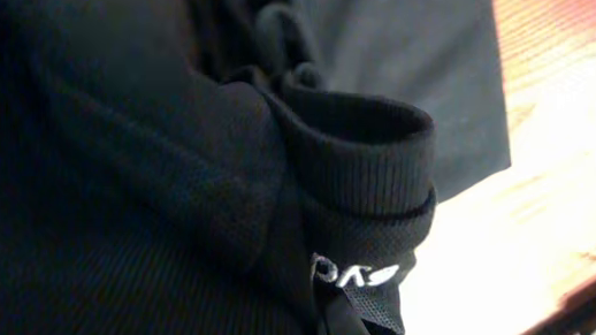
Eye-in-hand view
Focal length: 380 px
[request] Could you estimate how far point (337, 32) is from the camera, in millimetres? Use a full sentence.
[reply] Measured from the camera, point (337, 32) is 239 mm away.
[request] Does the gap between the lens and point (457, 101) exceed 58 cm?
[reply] No
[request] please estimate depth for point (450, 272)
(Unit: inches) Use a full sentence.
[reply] Seen from the camera, point (450, 272) lies at a depth of 12.4 in.
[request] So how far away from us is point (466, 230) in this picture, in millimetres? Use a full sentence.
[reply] Point (466, 230) is at a depth of 310 mm.
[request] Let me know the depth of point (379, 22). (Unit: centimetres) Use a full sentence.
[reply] Point (379, 22) sits 24.8 cm from the camera.
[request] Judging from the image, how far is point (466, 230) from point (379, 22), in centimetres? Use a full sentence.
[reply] In the real scene, point (466, 230) and point (379, 22) are separated by 18.2 cm, point to point.
